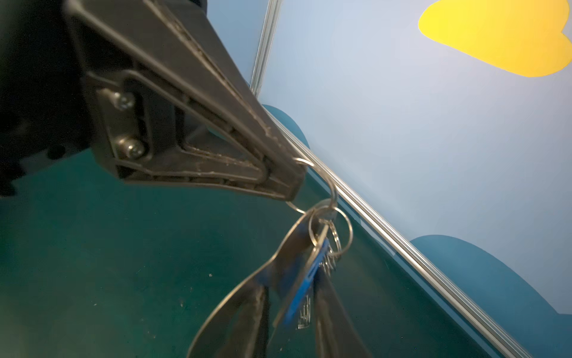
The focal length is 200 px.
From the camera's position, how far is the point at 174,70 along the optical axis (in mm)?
57

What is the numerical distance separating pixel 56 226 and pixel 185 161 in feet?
1.617

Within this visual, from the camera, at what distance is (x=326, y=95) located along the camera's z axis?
0.663 metres

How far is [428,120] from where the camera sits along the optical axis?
18.98 inches

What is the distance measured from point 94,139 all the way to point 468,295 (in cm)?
71.4

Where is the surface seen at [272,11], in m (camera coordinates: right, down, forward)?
(-0.056, -0.519, 0.733)

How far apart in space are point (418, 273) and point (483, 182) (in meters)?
0.268

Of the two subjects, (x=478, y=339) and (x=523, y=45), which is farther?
(x=478, y=339)

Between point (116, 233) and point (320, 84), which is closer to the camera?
point (116, 233)

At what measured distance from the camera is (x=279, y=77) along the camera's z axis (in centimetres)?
79.5

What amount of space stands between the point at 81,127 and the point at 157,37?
0.136 feet

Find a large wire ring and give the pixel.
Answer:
(333,191)

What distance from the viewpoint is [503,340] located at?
414mm

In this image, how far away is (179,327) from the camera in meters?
0.328

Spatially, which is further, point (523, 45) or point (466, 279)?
point (466, 279)

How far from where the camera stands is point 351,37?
57.4 cm

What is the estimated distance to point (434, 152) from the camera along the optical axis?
484mm

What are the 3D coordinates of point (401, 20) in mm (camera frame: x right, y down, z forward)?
(276, -322, 485)

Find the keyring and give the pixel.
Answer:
[289,248]
